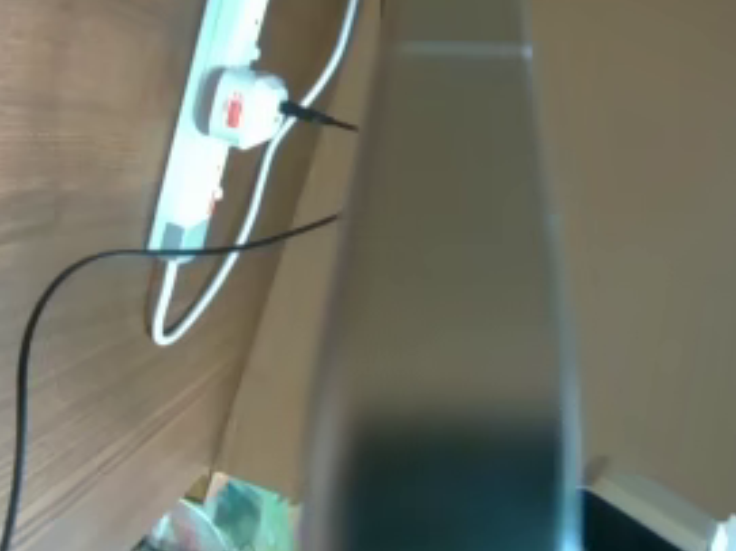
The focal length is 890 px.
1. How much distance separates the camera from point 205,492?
1079 millimetres
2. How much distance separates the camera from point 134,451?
770 millimetres
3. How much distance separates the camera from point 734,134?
899 millimetres
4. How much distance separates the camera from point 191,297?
756 millimetres
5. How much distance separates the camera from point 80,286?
545 millimetres
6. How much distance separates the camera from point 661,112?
904 millimetres
